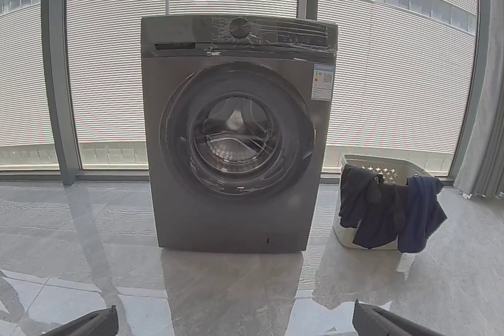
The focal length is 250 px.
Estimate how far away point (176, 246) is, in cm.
97.7
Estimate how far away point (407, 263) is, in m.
0.908
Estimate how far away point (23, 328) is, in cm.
58.5
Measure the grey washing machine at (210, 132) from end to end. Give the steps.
Real size ~ 58.6 cm
Endpoints: (146, 131), (326, 135)
Size in pixels = sqrt((326 - 146)**2 + (135 - 131)**2) = 180 px
